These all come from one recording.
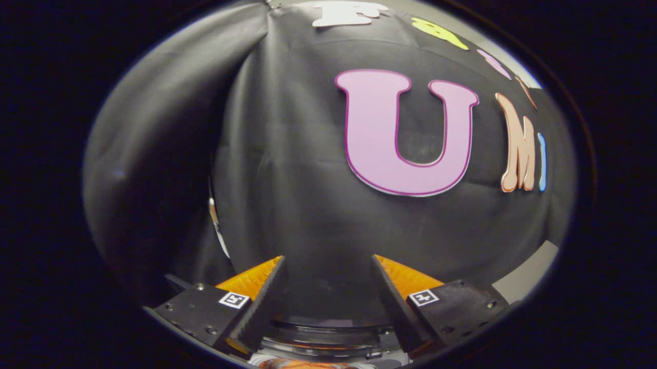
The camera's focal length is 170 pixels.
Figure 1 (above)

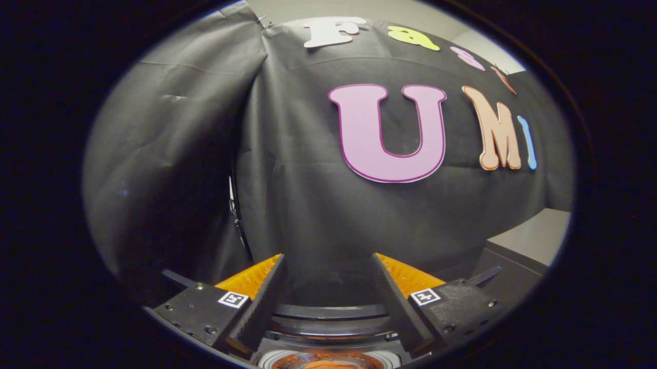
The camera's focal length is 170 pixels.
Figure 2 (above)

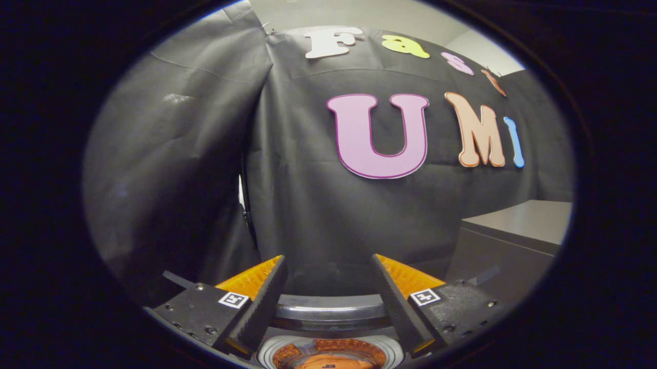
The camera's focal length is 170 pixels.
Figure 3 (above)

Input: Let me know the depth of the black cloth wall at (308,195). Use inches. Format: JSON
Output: {"answer_in": 18.2}
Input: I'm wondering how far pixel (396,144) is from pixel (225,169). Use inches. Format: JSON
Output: {"answer_in": 17.4}
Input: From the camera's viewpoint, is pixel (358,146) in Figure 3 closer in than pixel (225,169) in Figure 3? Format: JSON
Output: {"answer": false}
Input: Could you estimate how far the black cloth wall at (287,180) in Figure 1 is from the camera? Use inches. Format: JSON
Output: {"answer_in": 12.7}
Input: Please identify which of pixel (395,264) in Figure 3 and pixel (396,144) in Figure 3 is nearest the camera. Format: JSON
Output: {"answer": "pixel (395,264) in Figure 3"}
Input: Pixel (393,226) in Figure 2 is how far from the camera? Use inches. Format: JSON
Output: {"answer_in": 15.1}
